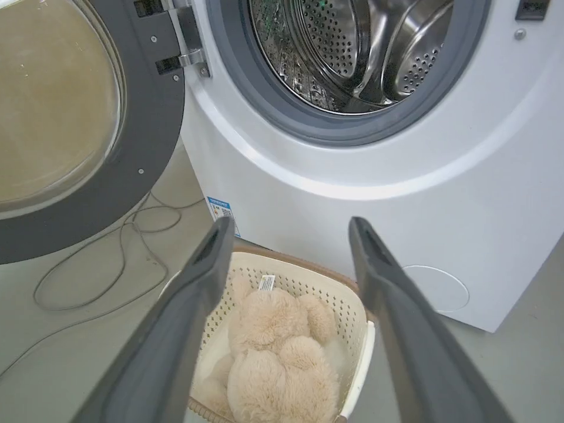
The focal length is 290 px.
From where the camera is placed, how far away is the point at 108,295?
675mm

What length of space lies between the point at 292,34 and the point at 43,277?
88.8 centimetres

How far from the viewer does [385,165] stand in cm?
39.5

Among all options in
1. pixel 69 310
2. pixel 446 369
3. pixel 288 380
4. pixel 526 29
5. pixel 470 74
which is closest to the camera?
pixel 446 369

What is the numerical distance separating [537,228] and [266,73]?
42.9 cm

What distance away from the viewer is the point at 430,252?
1.391 feet

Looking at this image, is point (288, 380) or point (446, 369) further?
point (288, 380)

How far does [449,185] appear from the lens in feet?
1.14

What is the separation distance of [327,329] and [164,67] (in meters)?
0.47

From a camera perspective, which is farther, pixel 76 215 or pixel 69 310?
pixel 69 310

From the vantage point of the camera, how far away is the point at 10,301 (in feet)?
2.30

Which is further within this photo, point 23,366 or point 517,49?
point 23,366

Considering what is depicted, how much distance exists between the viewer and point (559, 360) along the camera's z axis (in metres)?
0.44

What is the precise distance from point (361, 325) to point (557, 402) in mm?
318

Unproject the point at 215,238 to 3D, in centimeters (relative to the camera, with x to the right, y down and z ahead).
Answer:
(-2.2, 0.9, 9.5)

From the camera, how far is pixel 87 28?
0.34 m

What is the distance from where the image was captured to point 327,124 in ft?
1.38

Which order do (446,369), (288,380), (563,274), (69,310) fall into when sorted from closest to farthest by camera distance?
(446,369), (288,380), (563,274), (69,310)

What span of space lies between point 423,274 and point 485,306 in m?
0.10

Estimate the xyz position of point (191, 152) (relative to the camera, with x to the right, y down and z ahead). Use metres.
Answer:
(-0.185, -0.121, 0.591)

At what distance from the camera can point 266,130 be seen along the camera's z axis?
47.2cm

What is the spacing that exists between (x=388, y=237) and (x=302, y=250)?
0.20 m

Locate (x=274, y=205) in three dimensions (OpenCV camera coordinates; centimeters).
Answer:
(-1.5, -1.1, 55.5)
